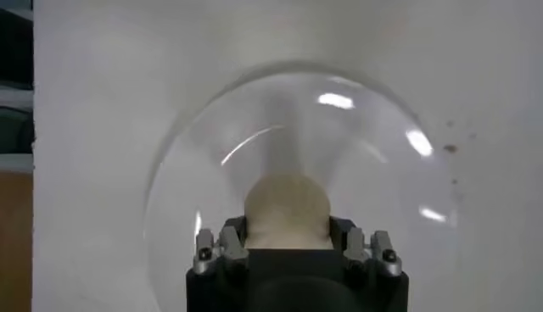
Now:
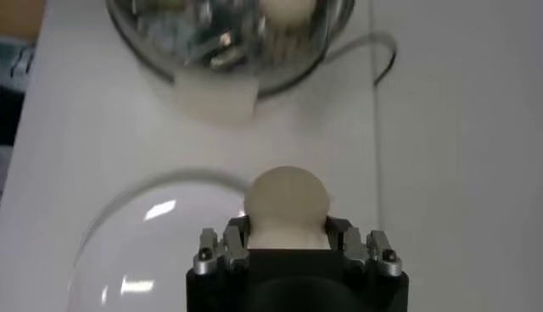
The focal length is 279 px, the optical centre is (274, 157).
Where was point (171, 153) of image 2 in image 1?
[242, 43]
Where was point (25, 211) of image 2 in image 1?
[62, 128]
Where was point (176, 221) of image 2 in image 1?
[258, 137]
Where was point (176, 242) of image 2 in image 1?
[262, 166]
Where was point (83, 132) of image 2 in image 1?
[120, 17]
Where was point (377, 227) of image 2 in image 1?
[528, 143]
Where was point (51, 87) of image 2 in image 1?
out of view
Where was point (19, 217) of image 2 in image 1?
[56, 136]
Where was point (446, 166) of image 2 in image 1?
out of view
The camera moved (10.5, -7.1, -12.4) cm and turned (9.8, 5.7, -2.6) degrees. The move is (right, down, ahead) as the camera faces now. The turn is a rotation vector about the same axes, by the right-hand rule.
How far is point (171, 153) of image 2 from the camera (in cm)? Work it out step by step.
Same point in image 1: (242, 43)
Lens distortion: small
With the camera's turn undone = (242, 43) rotated by (-9.8, -5.7, 2.6) degrees = (220, 92)
Disparity in y = 92 - 153 = -61 px
Pixels from centre = 92 - 157 = -65 px
Depth = (focal length · move down - pixels from centre · move ahead) / disparity = (279 · (-7.1) - (-65) · (-12.4)) / (-61) = (-1980.9 - 806) / (-61) = -2786.9 / (-61) = 45.7 cm
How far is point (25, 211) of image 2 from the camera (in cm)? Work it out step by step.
Same point in image 1: (62, 128)
Lens distortion: small
With the camera's turn undone = (62, 128) rotated by (-9.8, -5.7, 2.6) degrees = (17, 164)
Disparity in y = 164 - 211 = -47 px
Pixels from centre = 164 - 157 = 7 px
Depth = (focal length · move down - pixels from centre · move ahead) / disparity = (279 · (-7.1) - 7 · (-12.4)) / (-47) = (-1980.9 - (-86.8)) / (-47) = -1894.1 / (-47) = 40.3 cm
